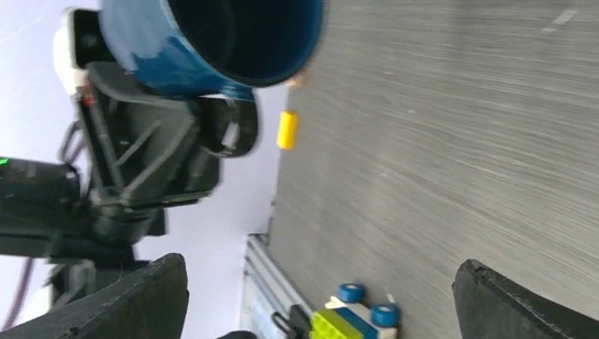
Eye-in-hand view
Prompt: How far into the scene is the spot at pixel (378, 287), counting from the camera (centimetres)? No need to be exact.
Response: 49 cm

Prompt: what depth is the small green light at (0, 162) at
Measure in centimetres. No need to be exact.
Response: 34 cm

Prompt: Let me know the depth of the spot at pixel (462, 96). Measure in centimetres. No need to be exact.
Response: 39 cm

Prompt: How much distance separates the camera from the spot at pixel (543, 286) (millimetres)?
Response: 311 mm

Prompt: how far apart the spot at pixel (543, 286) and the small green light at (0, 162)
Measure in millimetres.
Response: 386 mm

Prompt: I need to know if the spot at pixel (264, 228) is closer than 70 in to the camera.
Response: yes

